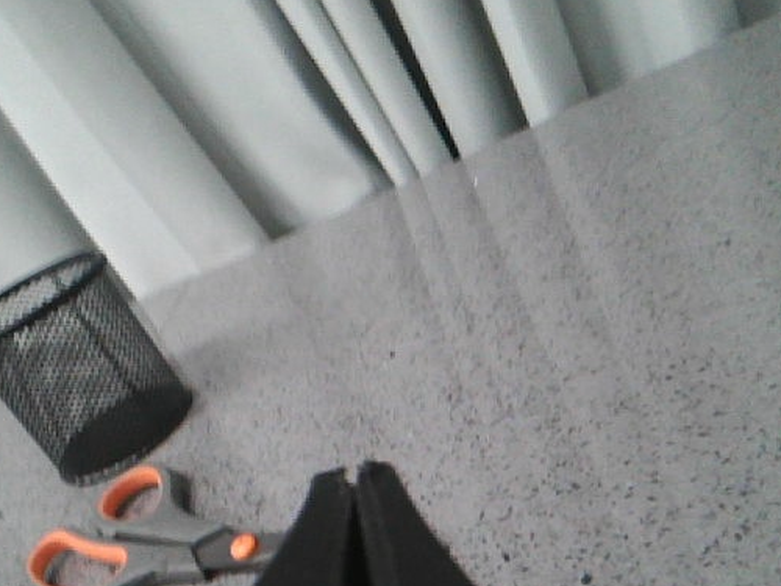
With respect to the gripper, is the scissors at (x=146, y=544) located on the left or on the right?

Left for the scissors at (x=146, y=544).

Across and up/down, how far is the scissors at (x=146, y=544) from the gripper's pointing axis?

Shift 0.088 metres to the left and 0.133 metres down.

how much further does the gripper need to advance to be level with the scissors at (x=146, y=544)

Close to 0.172 metres.

